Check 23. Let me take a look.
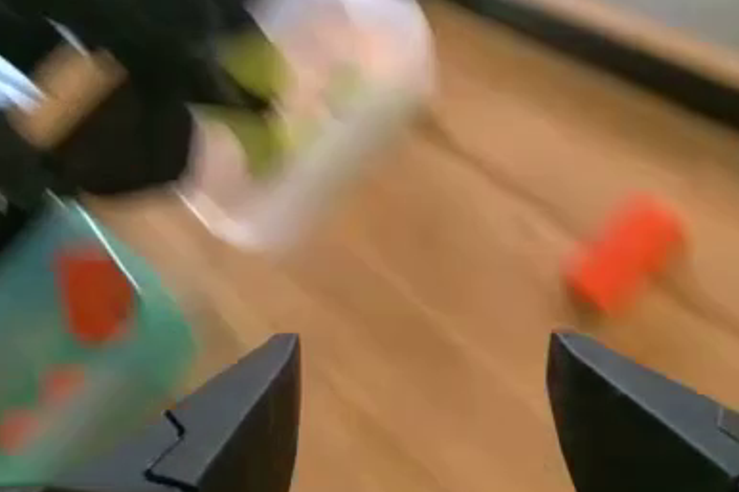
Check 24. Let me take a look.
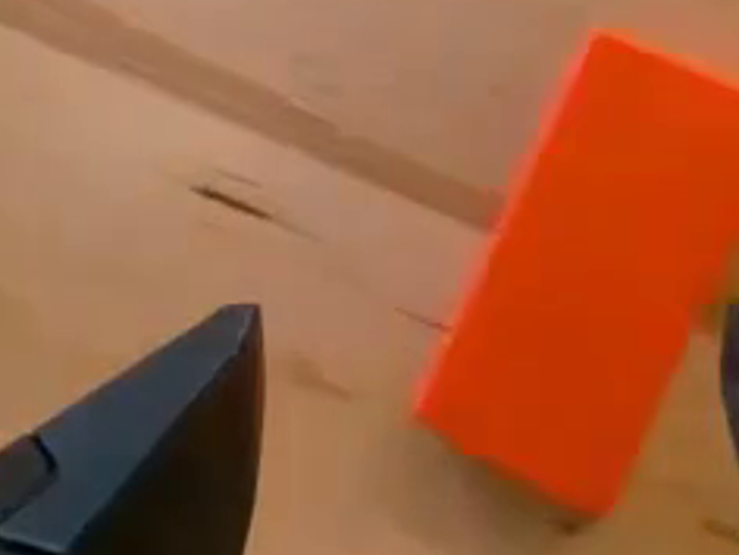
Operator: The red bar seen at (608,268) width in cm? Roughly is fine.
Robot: 3
